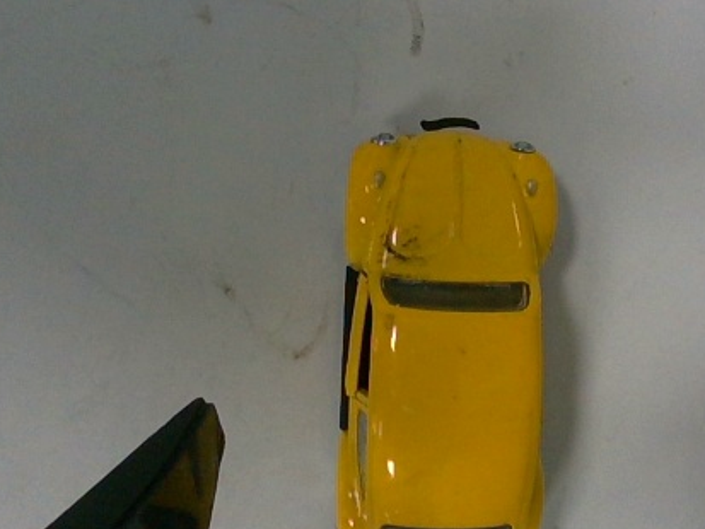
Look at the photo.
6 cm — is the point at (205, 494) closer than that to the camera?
no
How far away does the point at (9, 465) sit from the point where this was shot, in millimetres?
about 163 mm
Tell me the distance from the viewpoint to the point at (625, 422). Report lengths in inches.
about 6.6 in
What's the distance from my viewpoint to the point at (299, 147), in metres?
about 0.168 m
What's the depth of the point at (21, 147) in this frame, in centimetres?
about 16.5 cm
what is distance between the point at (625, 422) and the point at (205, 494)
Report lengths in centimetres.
about 11.3 cm
